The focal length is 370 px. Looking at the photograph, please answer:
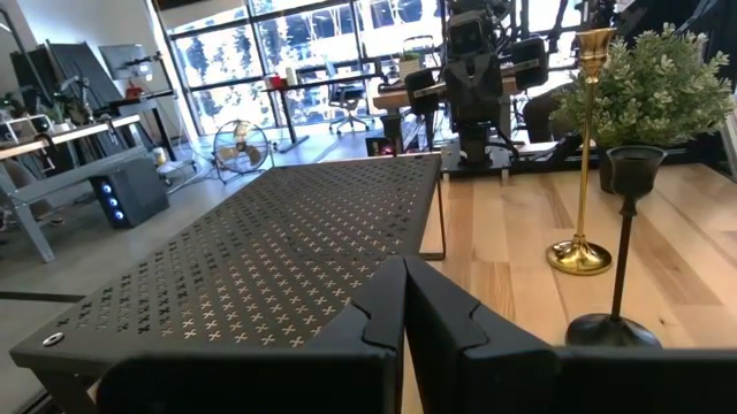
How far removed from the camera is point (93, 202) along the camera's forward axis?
3646 mm

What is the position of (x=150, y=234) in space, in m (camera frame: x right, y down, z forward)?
(-1.774, 0.192, 2.978)

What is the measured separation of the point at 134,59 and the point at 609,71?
4774mm

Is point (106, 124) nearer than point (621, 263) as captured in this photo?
No

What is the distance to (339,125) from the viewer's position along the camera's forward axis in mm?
4829

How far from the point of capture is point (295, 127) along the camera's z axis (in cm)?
479.0

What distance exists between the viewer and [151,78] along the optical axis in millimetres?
4135

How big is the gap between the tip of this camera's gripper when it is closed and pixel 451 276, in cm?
36.5

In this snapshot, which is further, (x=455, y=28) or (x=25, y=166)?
(x=25, y=166)

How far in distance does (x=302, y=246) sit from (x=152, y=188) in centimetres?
361.8

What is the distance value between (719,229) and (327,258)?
1.635 ft

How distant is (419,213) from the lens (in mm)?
306

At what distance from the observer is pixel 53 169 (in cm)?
295.1

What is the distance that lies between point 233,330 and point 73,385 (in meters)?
0.125

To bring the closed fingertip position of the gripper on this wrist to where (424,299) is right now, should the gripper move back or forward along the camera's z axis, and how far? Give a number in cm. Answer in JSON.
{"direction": "back", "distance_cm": 3.0}

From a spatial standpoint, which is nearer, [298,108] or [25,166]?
[25,166]

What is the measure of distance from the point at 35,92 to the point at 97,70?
68.4cm

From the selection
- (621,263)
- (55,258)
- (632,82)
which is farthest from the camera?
(55,258)

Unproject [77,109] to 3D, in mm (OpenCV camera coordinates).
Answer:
(-2438, -836, 3067)

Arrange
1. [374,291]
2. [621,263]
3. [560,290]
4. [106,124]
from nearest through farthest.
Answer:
[374,291] → [621,263] → [560,290] → [106,124]

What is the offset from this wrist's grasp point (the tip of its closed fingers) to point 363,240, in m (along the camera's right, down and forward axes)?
(-0.016, 0.004, 0.168)

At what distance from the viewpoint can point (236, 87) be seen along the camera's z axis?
457.8 centimetres

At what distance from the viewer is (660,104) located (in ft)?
1.511

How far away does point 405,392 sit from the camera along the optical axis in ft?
1.039

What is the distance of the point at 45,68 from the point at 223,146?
158.8cm

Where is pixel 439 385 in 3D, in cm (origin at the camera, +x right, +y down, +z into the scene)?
(1.3, 3.3, 7.1)

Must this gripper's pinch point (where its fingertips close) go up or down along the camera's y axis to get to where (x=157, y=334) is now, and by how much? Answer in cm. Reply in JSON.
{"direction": "down", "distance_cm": 5.0}
